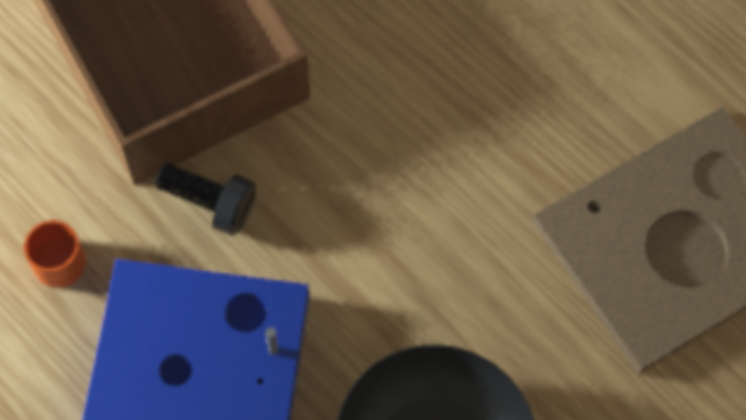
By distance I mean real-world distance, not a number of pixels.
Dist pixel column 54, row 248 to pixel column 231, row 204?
4.7 inches

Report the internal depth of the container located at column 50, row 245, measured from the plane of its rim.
1.0 inches

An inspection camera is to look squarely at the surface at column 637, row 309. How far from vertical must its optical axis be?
0°

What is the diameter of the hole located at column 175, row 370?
0.8 inches

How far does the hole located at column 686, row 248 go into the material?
0.3 inches

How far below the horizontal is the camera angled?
68°

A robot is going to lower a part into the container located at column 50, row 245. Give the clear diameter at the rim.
1.2 inches

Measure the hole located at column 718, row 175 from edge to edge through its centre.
1.3 inches

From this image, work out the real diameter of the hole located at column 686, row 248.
2.1 inches

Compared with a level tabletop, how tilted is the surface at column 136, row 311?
0°

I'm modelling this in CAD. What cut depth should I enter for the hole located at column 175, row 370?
0.5 inches

